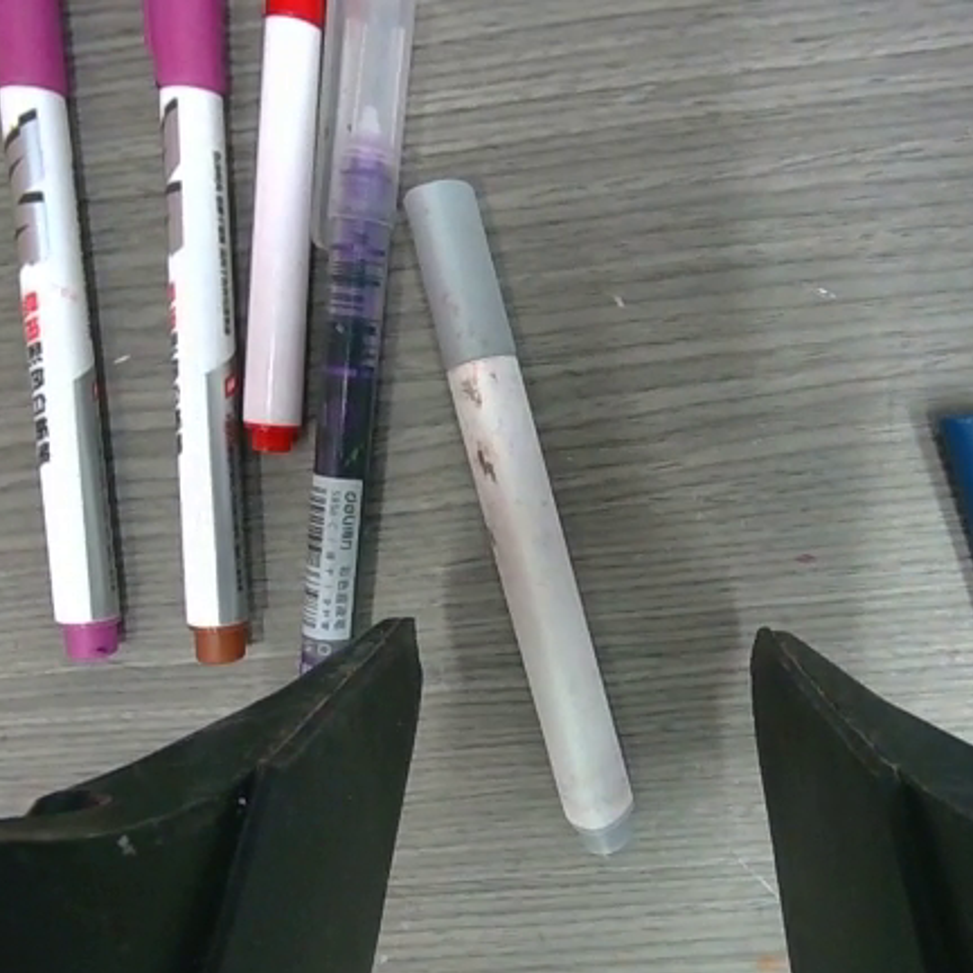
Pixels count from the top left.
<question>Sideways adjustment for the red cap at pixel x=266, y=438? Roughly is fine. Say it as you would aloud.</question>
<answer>left by six centimetres</answer>
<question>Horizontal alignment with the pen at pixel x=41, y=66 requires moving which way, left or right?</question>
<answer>left</answer>
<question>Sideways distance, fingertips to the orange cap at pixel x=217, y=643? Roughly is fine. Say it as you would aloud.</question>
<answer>left by seven centimetres</answer>
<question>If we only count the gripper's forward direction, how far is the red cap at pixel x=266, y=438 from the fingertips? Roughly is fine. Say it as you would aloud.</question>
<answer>three centimetres</answer>
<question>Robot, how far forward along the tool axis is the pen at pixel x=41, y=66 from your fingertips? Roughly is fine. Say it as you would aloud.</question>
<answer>seven centimetres</answer>
